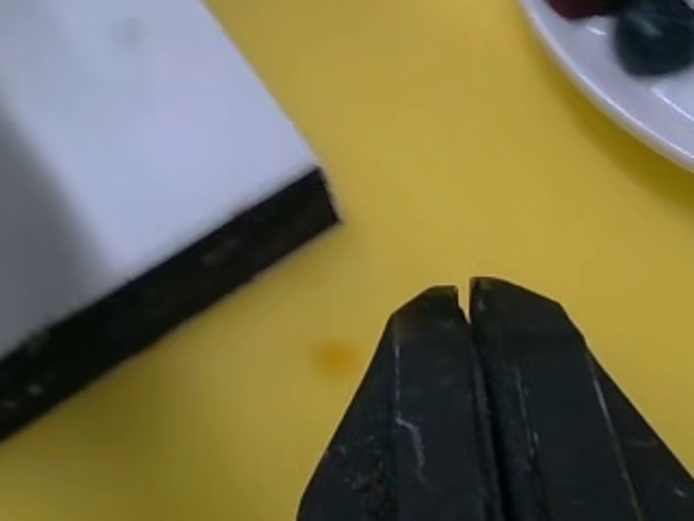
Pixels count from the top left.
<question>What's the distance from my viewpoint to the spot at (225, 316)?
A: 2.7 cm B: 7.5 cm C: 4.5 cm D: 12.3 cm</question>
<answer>D</answer>
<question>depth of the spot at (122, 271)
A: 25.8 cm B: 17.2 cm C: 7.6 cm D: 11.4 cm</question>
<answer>D</answer>
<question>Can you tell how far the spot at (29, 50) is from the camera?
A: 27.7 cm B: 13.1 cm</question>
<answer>B</answer>
